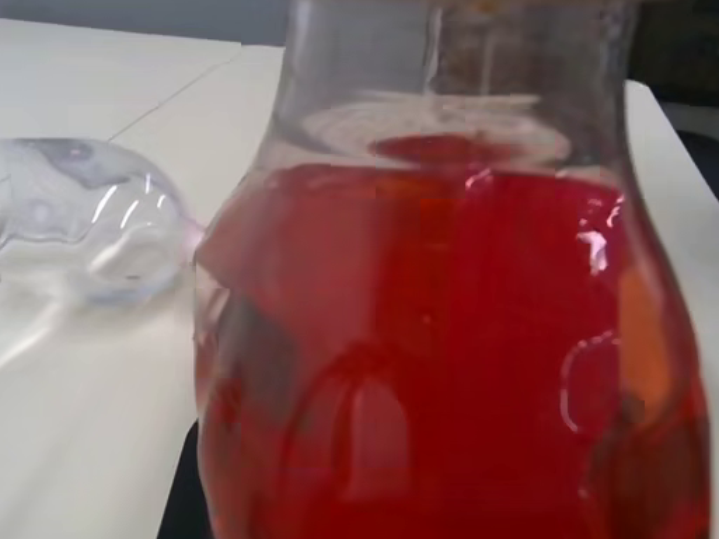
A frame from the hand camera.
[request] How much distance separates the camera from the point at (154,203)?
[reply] That's 7.9 inches.
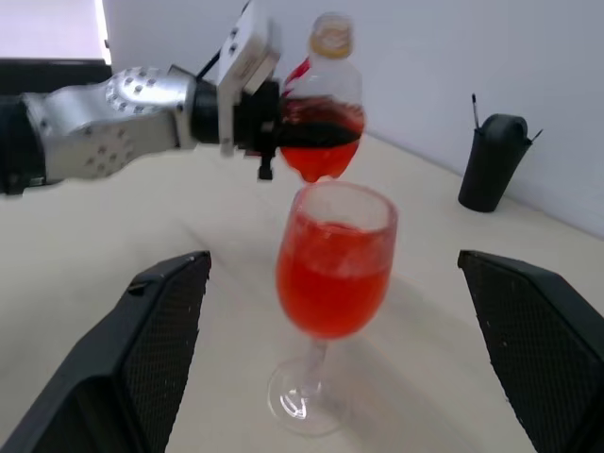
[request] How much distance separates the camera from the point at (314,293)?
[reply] That's 7.8 inches.
